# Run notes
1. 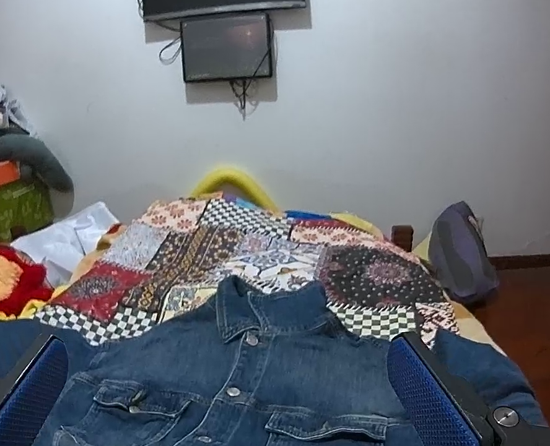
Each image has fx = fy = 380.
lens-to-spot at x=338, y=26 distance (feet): 5.1
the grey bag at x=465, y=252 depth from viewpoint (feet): 5.2
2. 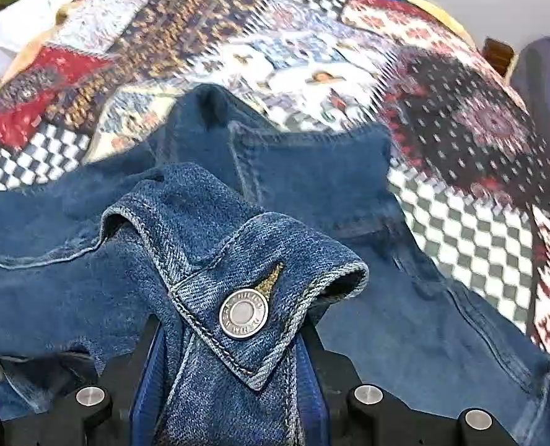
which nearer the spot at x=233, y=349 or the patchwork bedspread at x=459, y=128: spot at x=233, y=349
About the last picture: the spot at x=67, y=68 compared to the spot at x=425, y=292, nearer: spot at x=425, y=292
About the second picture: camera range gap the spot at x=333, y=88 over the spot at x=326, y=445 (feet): 1.0
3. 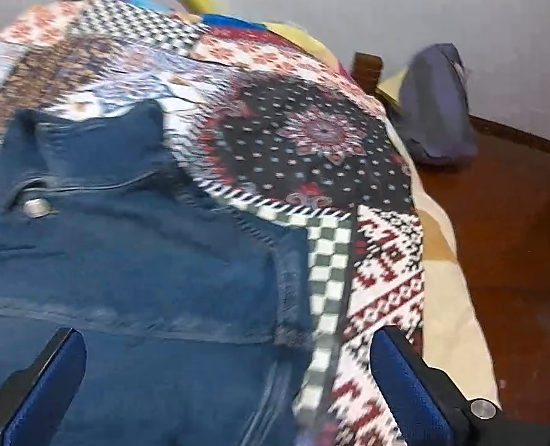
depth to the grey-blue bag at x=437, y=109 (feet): 4.2
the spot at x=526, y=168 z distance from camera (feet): 5.1
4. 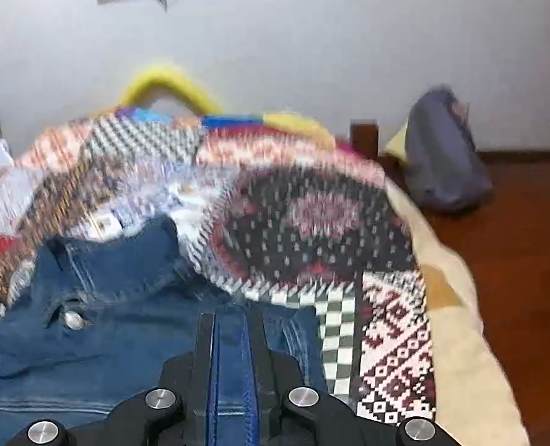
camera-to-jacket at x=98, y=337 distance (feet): 1.1
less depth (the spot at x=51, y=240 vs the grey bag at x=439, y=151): spot at x=51, y=240
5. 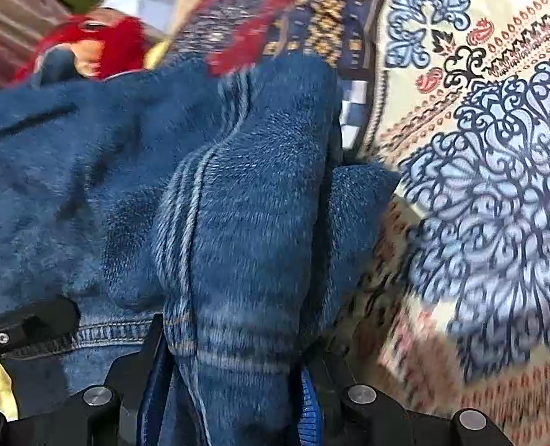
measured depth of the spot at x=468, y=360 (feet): 0.4
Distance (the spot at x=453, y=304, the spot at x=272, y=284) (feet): 0.2
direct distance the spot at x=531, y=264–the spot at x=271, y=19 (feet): 0.8
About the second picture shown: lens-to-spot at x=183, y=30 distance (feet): 1.6
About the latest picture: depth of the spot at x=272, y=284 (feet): 0.3
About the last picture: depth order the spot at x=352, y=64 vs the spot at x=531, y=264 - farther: spot at x=352, y=64
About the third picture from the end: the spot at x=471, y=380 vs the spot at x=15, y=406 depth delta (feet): 0.7
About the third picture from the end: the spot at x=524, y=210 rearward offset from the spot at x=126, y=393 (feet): 3.7
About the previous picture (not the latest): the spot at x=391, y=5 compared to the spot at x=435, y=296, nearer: spot at x=435, y=296
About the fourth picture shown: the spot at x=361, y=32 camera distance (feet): 4.3
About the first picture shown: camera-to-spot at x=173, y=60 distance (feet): 5.3
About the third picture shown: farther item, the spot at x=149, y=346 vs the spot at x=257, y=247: spot at x=257, y=247
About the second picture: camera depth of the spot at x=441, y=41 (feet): 1.6
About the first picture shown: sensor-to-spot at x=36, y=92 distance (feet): 5.5
